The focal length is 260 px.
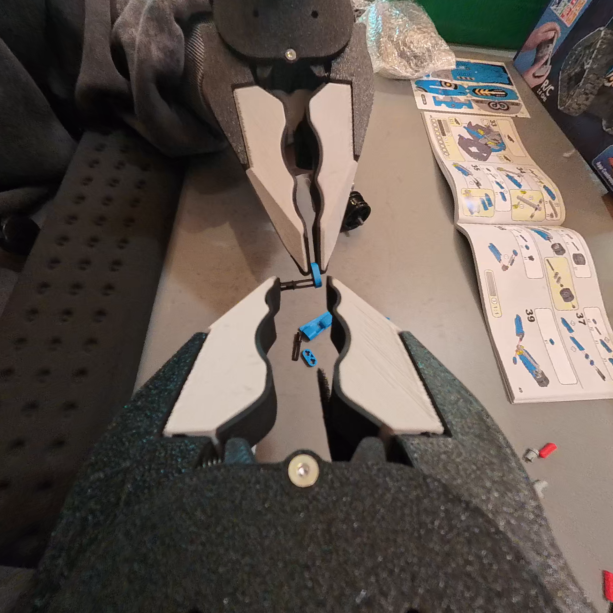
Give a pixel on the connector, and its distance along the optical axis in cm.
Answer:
(316, 274), 15.0 cm

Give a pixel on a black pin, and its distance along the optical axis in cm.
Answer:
[296,346], 21.6 cm

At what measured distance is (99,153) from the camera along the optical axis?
244 millimetres

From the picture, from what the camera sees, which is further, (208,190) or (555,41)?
(555,41)

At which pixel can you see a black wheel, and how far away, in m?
(356, 212), 0.249 m

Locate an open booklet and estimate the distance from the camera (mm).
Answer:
[530, 282], 254 mm

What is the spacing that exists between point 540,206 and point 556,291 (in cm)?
10.4

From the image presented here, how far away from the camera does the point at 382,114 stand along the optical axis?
0.340 meters

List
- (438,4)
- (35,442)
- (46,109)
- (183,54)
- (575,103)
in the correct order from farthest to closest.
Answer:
(438,4) → (575,103) → (46,109) → (183,54) → (35,442)

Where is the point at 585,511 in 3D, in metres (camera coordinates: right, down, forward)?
(0.210, 0.155, 0.194)

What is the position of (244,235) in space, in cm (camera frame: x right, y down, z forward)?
(-6.1, -7.0, 25.3)

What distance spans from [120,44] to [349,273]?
10.29 inches

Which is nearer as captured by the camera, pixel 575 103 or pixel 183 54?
pixel 183 54

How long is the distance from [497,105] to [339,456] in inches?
19.81

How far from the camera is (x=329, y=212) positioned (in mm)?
144

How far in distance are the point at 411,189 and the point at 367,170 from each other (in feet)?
0.178

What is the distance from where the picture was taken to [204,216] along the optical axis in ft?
0.841

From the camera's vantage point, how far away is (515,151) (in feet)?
1.087

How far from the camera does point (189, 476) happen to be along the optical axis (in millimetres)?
51

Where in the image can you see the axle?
[295, 283]

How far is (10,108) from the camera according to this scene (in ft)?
0.701

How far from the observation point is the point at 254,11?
13.0 cm
